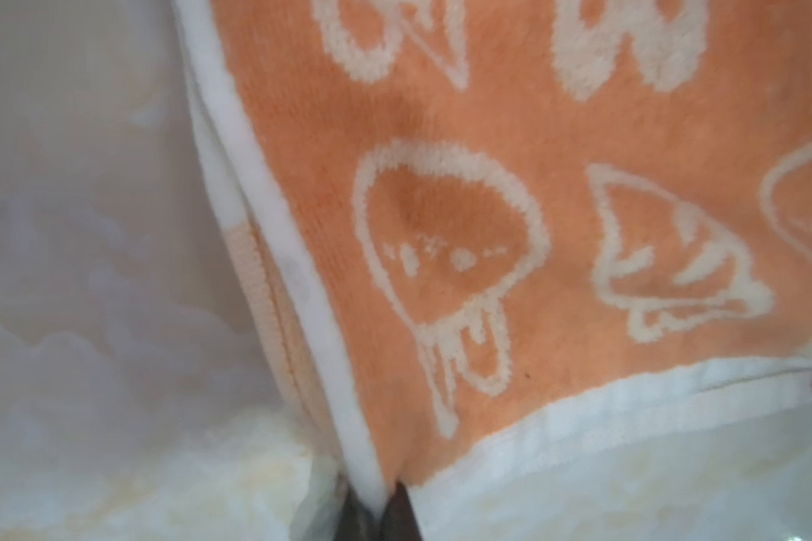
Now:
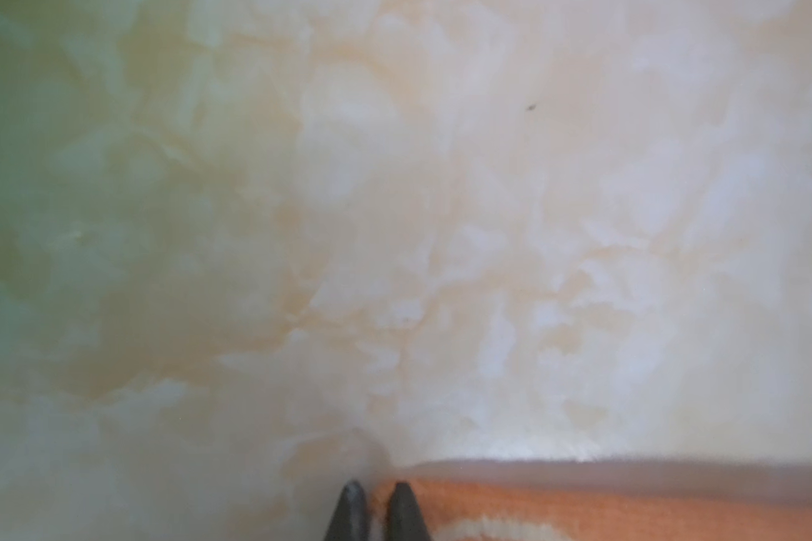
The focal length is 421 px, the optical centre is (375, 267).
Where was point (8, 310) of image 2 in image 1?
out of view
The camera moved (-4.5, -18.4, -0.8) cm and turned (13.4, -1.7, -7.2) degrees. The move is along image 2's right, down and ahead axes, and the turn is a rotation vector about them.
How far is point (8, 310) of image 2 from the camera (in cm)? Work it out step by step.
Same point in image 1: out of view, so can't triangulate
Depth by eye: about 8.5 cm
